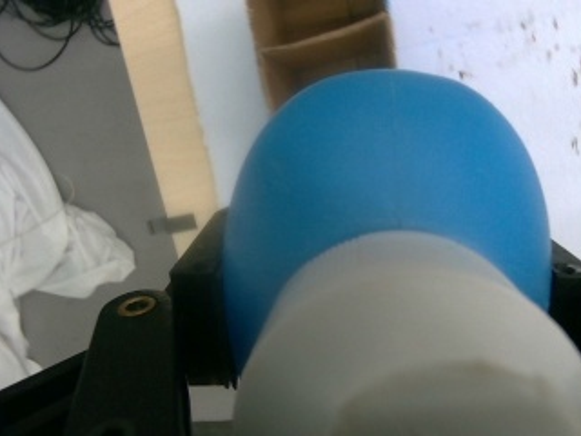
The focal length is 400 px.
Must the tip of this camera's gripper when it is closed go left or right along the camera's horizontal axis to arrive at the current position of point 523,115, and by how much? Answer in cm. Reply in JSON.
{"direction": "right", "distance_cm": 23.5}

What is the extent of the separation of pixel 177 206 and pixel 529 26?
462mm

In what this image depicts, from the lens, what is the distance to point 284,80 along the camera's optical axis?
0.36m

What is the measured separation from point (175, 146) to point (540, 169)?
17.24 inches

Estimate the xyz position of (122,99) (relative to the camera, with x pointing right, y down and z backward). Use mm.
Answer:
(-493, -352, -1207)

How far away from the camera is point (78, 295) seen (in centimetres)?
136.7

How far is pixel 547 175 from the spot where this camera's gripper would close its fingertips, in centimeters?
40.9

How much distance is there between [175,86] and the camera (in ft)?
1.63

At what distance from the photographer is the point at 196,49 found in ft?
1.56

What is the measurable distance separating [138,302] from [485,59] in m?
0.44

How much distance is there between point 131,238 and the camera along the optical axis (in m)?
1.30

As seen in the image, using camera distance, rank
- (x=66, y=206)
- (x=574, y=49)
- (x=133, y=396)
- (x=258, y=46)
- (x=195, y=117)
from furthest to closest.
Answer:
(x=66, y=206)
(x=195, y=117)
(x=574, y=49)
(x=258, y=46)
(x=133, y=396)

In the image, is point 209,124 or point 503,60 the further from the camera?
point 209,124

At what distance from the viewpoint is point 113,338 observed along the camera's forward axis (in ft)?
0.25

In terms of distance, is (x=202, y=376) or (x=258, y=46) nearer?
(x=202, y=376)

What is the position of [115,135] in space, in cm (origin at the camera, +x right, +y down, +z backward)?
(-52.6, -25.0, -123.6)

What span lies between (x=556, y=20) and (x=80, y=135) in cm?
126.5

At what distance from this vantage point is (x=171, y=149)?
519mm

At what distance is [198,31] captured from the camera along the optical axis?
0.47 m

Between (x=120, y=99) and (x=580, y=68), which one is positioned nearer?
(x=580, y=68)

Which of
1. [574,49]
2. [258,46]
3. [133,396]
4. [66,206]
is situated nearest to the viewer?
[133,396]

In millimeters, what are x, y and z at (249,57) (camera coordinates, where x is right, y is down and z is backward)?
(-46, -186, -462)

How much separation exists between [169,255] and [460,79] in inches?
42.73

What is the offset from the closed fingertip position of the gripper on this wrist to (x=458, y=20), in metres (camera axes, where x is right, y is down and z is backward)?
(0.159, -0.216, -0.289)

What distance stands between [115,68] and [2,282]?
2.624 ft

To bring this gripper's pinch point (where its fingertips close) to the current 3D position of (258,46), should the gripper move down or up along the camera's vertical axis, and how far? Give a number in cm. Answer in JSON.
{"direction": "up", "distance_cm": 13.4}

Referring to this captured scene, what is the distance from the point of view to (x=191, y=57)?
478mm
